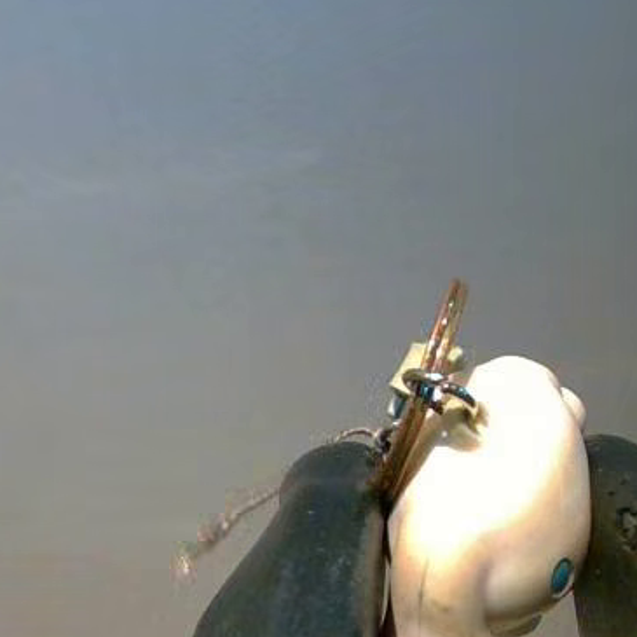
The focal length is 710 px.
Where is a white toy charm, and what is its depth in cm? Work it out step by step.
Pixel: (493, 510)
Edge pixels: (392, 517), (571, 580)
Apparent size = sqrt((571 - 392)**2 + (580 - 517)**2) = 190 px
Physical size ~ 2.1 cm
Depth = focal length * physical size / apparent size = 710 * 2.1 / 190 = 7.8 cm
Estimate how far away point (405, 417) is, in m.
0.082
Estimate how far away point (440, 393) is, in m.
0.080
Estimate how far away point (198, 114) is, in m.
0.452
